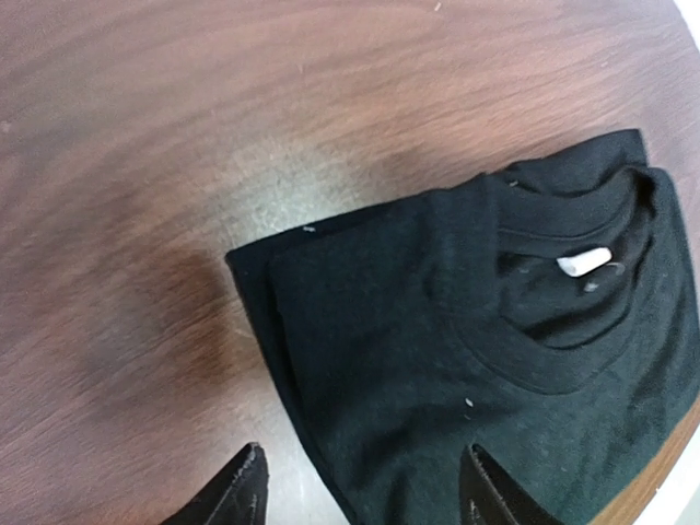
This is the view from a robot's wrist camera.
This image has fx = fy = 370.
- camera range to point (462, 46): 15.7 cm
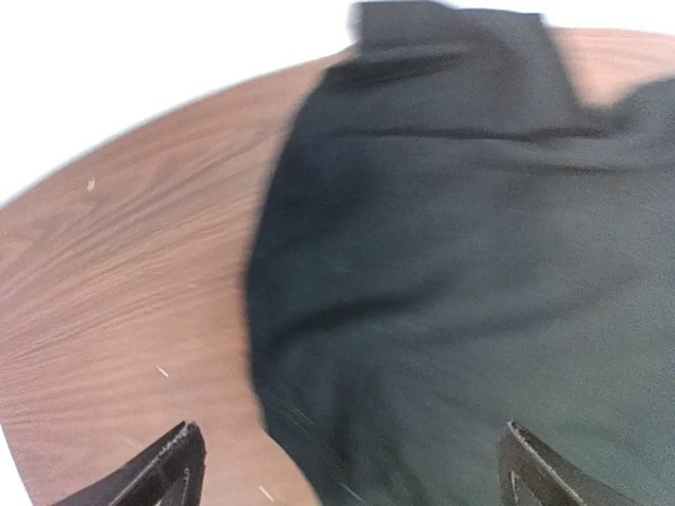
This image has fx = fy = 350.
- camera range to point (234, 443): 21.9 cm
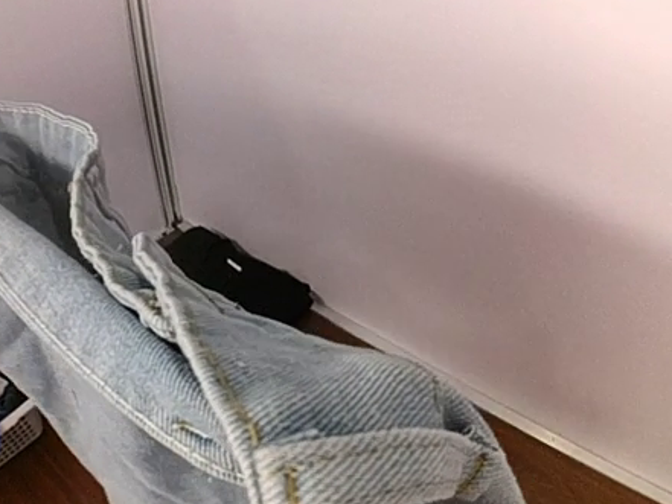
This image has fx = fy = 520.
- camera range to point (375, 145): 63.4 cm
